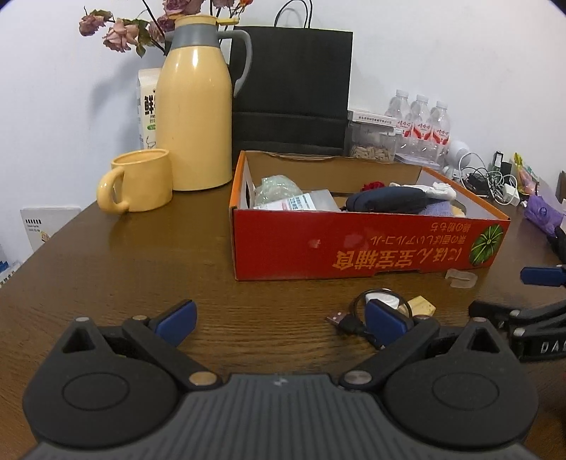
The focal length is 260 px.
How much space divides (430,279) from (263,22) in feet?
2.13

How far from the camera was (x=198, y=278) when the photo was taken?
235 millimetres

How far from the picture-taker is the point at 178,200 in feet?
1.28

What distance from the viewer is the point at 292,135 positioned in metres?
0.53

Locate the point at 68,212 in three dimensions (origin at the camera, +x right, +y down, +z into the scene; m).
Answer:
(-0.765, -0.086, 0.718)

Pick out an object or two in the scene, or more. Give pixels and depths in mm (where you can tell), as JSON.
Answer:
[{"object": "red box", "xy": [368, 244], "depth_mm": 224}, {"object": "small wooden block", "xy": [421, 306], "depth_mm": 195}, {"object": "wooden table", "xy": [142, 262], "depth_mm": 248}, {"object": "dark navy pouch", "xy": [386, 200], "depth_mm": 240}, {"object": "black USB cable", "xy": [348, 320]}]

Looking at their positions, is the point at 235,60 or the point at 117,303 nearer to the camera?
the point at 117,303

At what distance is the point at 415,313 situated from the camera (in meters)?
0.19

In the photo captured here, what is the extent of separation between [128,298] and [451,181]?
0.46m

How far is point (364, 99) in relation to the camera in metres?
0.59

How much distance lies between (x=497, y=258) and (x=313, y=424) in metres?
0.39

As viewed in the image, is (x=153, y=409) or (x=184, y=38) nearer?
(x=153, y=409)

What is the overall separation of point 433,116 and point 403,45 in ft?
0.69

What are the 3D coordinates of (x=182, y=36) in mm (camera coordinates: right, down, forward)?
(-164, -330, 320)

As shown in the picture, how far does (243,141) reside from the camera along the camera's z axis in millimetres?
535

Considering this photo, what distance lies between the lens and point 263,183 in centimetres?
32.1

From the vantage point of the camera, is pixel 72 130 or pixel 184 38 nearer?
pixel 184 38

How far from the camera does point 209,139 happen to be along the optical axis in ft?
1.31
